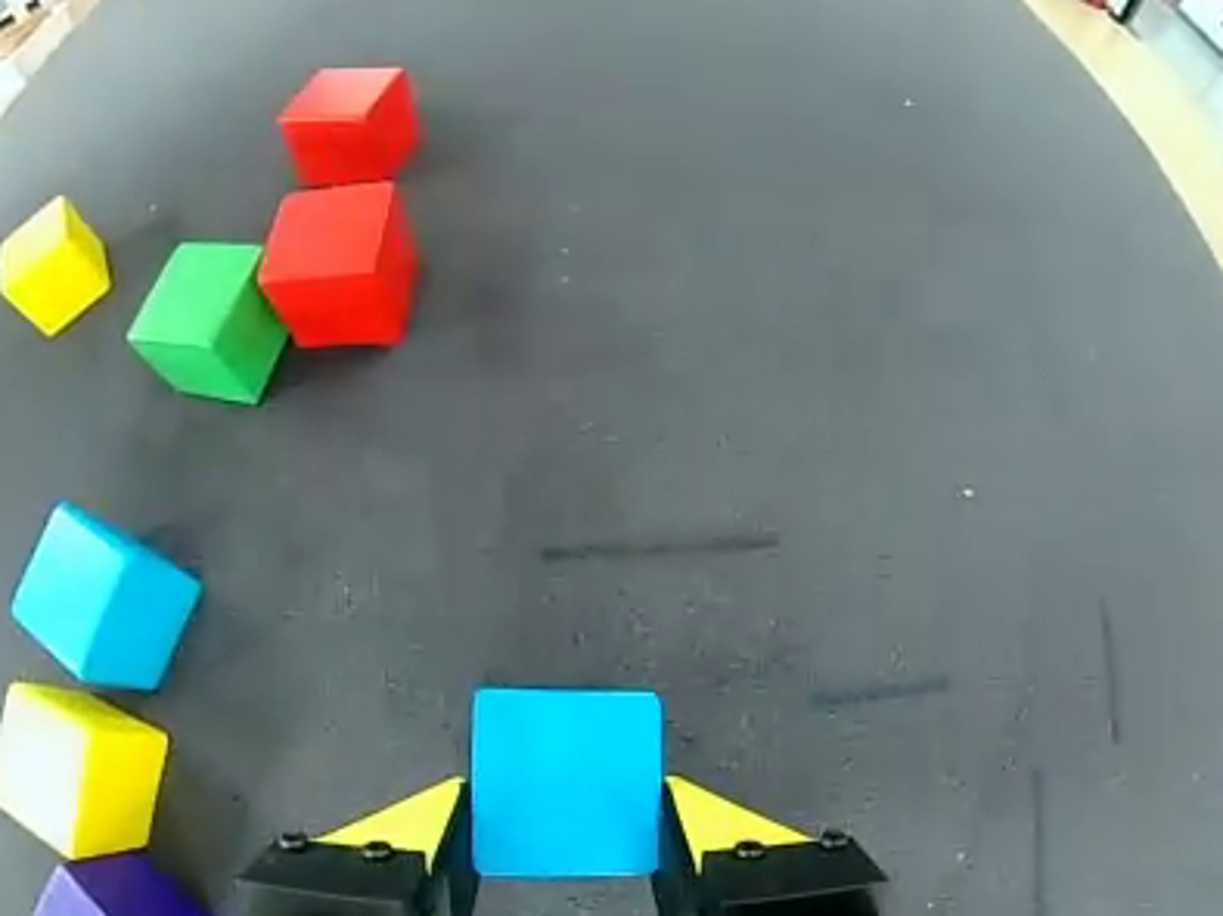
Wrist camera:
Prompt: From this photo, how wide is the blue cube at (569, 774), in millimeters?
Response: About 29 millimeters.

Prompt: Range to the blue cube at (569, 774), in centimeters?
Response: About 9.6 centimeters.

